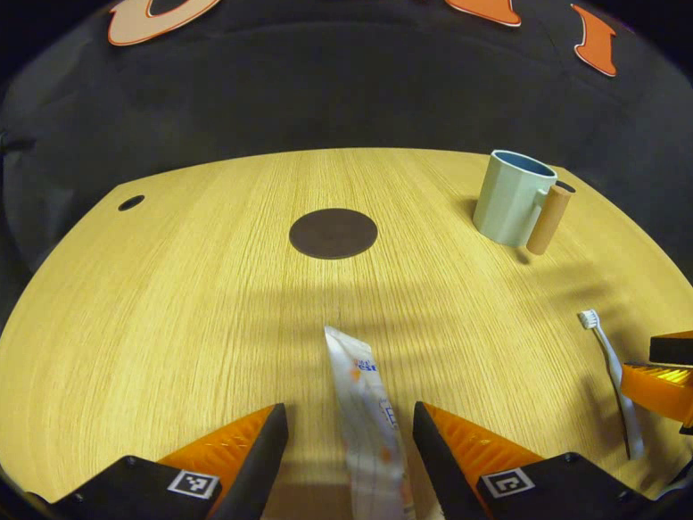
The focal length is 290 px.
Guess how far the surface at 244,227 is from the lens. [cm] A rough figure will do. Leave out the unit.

30

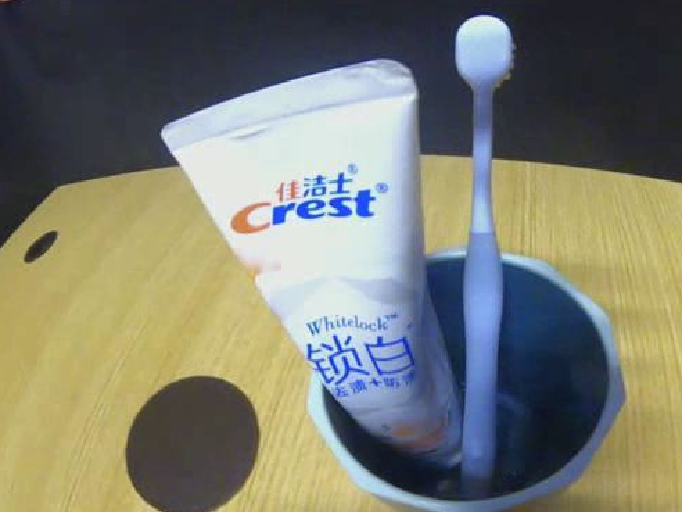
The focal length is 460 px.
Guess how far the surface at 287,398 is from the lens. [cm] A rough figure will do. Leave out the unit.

21

